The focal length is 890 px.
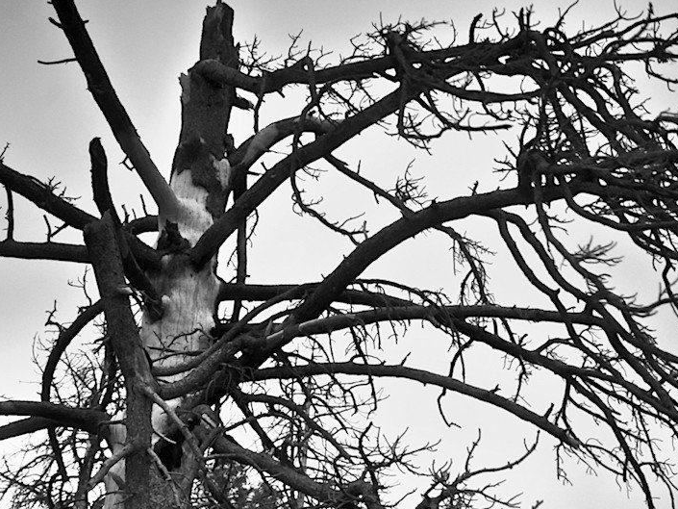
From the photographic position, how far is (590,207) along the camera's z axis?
16.3 feet

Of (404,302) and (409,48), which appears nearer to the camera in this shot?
(409,48)

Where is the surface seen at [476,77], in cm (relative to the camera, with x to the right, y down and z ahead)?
(85, -108, 537)

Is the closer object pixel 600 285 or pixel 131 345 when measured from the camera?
pixel 131 345

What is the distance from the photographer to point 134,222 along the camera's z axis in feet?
21.3

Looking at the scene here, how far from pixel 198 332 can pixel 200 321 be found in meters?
0.31

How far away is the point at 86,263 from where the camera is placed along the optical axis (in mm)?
6819

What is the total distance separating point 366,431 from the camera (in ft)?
18.9

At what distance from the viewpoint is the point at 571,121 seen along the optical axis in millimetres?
4991

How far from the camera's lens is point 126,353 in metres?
3.90

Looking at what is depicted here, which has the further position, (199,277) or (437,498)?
(199,277)

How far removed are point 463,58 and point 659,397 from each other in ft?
7.71

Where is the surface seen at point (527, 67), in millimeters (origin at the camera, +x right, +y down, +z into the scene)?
(1124, -1102, 5164)

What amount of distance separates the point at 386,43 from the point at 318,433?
2304 millimetres

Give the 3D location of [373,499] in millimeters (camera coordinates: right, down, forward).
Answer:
(183, 1200, 4394)

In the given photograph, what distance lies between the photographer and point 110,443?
5664 millimetres

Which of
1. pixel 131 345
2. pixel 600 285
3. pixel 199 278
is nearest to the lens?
pixel 131 345

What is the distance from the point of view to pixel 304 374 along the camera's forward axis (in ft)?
20.0

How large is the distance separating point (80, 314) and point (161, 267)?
5.94ft

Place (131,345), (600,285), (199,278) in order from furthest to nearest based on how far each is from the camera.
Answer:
1. (199,278)
2. (600,285)
3. (131,345)

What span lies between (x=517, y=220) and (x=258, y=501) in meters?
2.21

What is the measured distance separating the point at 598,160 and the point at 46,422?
12.0ft

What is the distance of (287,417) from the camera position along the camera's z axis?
6.10 metres
